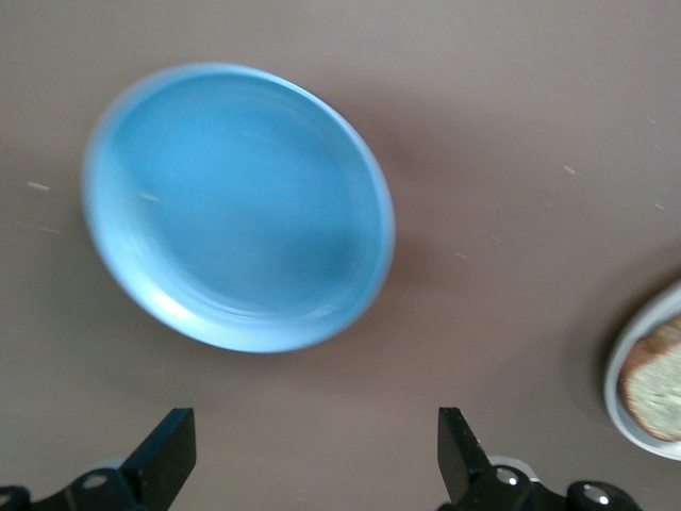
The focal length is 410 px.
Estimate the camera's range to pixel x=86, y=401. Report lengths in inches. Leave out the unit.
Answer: 15.2
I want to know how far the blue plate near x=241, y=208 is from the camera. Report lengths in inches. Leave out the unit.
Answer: 11.2
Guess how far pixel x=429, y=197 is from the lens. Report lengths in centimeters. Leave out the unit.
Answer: 28.3
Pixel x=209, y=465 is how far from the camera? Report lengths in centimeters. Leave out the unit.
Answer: 41.9
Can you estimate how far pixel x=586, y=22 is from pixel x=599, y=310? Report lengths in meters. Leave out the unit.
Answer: 0.203
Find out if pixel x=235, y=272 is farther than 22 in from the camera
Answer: No.
